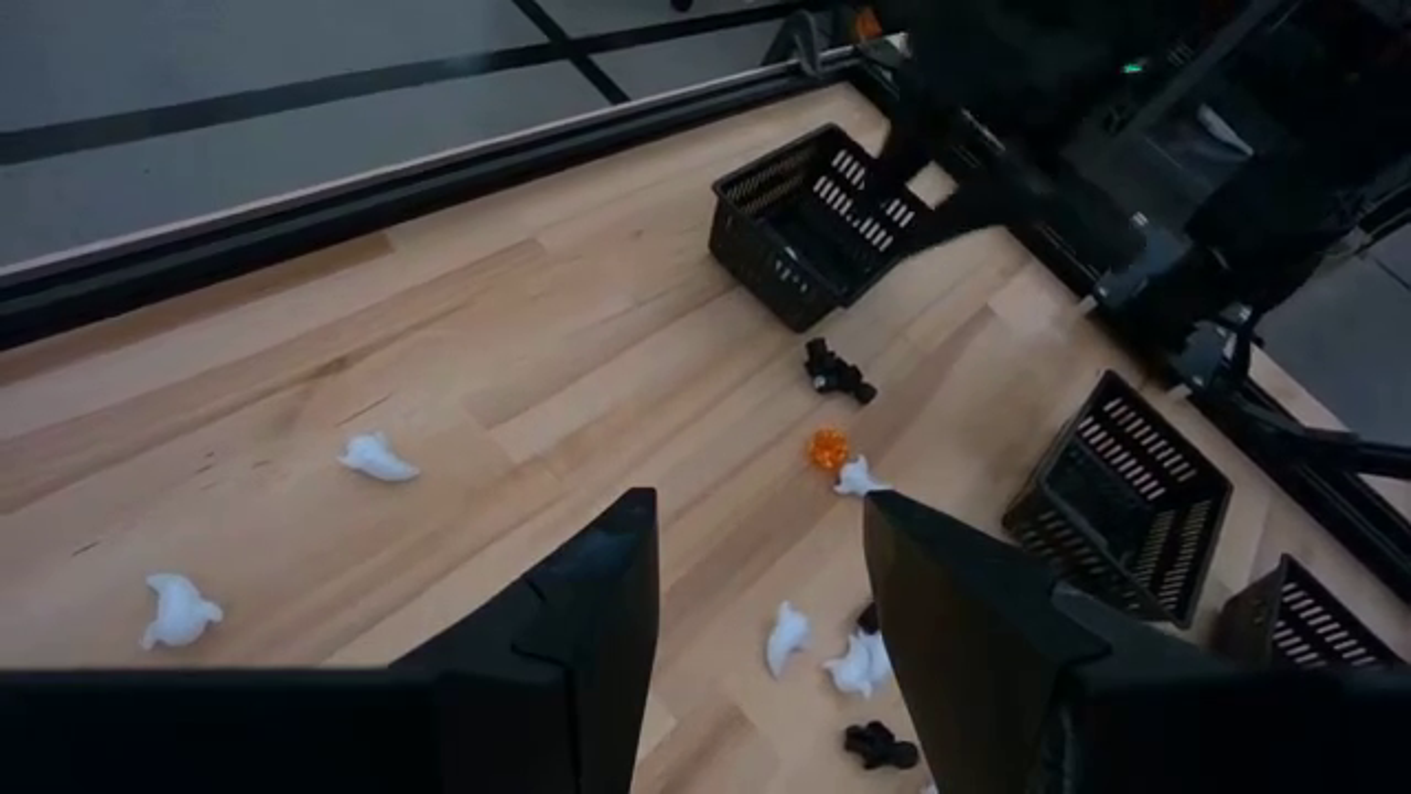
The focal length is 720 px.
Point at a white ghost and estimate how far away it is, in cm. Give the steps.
Position in the image: (184, 609)
Edge pixels: (181, 576), (181, 645)
Apparent span = 645 − 576 = 69 px
True span ≈ 2.5 cm
Distance = focal length × true span ÷ apparent span = 720 × 2.5 ÷ 69 = 26.1 cm
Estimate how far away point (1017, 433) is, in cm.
50.8
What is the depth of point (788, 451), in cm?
41.8
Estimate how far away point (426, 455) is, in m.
0.332
